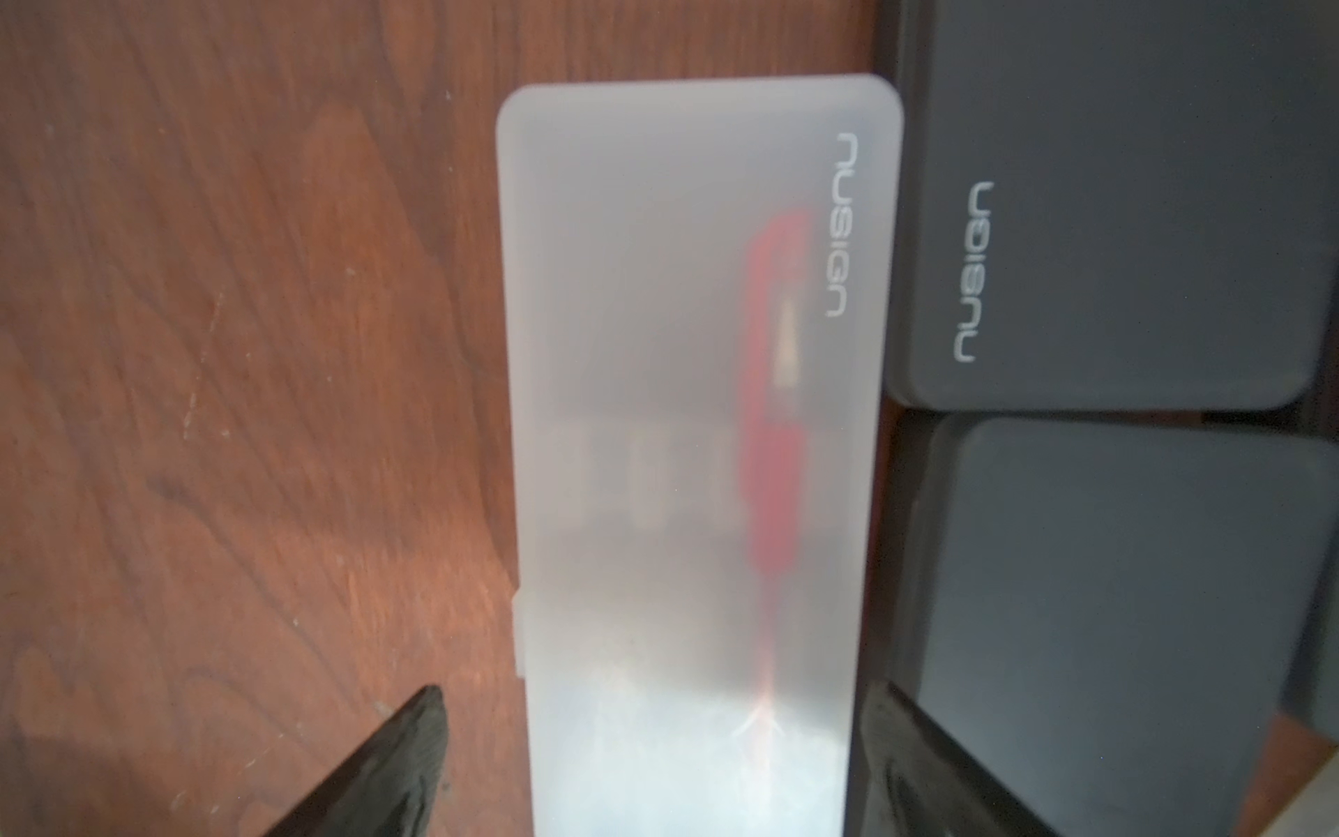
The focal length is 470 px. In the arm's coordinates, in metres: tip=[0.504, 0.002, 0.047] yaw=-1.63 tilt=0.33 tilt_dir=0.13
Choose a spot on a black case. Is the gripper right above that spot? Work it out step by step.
Black case: pixel (1123, 616)
Going straight down, the gripper lands at: (662, 665)
Error right in the image ≈ 0.091 m
Error up in the image ≈ 0.015 m
Image right, in the arm's axes = (cos(yaw), sin(yaw)) = (cos(-1.63), sin(-1.63)) = (-0.059, -0.998)
Image up, in the arm's axes = (-sin(yaw), cos(yaw)) = (0.998, -0.059)
Move = error right * image right + error up * image up = 0.091 * (-0.059, -0.998) + 0.015 * (0.998, -0.059) = (0.010, -0.092) m
New position = tip + move = (0.504, 0.002) + (0.010, -0.092) = (0.514, -0.090) m
Distance to move = sqrt(0.010^2 + (-0.092)^2) = 0.093 m
Lined up (within 0.02 m)? 0.093 >= 0.02, so no
